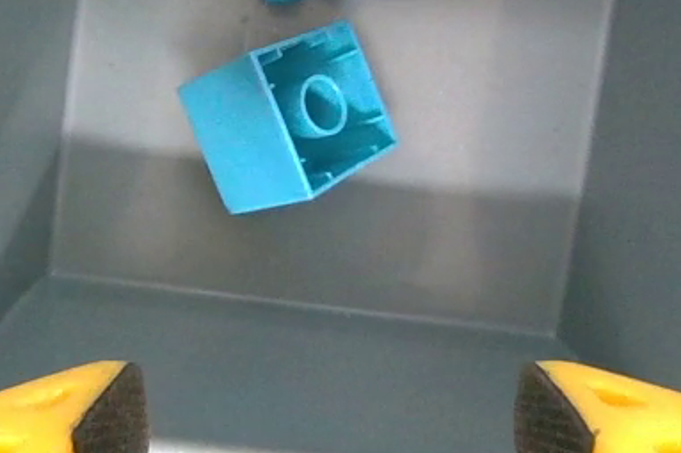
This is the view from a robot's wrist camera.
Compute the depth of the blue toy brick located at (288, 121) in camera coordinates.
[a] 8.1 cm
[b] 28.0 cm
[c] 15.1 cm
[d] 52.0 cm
c
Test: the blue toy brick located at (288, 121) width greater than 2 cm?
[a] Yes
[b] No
a
